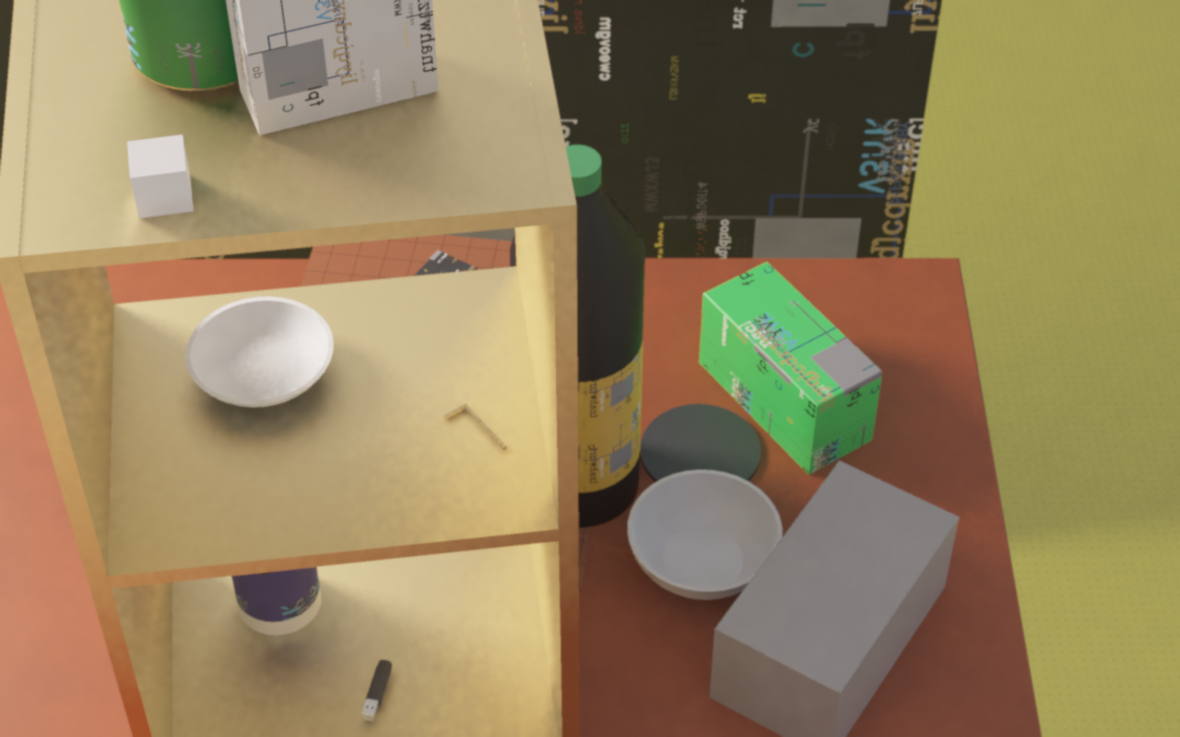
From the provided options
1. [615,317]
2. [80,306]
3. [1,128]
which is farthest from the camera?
[1,128]

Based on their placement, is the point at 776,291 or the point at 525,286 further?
the point at 776,291

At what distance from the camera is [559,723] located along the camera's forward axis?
1354mm

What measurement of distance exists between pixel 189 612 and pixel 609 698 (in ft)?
0.966

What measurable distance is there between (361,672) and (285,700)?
0.054 m

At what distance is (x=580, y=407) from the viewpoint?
1413 millimetres

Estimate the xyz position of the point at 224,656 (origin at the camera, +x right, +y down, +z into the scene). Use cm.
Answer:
(-24.6, 19.4, 142.0)

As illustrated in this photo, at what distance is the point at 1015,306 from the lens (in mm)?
2697

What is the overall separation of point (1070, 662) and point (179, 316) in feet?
4.405

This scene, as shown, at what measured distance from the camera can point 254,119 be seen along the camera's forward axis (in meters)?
1.034

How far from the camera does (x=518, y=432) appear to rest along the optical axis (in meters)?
1.230

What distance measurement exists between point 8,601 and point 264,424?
340mm

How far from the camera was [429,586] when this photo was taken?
57.48 inches

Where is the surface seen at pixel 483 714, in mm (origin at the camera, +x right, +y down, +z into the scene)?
(-70, 228, 1389)

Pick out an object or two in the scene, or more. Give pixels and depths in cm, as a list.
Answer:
- bowl (702, 532): 150.2 cm
- coaster (700, 442): 155.9 cm

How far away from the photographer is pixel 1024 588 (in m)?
2.395

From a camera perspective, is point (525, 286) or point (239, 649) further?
point (239, 649)

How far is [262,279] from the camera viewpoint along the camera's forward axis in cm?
168.0
